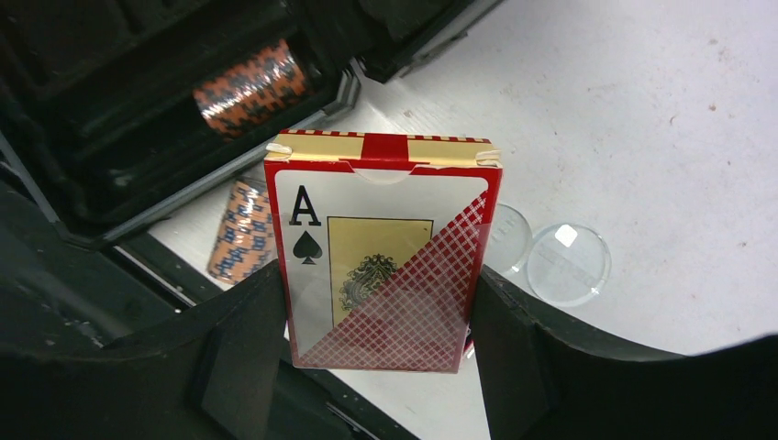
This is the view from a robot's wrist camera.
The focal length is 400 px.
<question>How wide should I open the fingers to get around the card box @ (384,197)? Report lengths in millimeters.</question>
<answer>63</answer>
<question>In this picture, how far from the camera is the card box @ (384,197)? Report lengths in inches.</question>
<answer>4.4</answer>
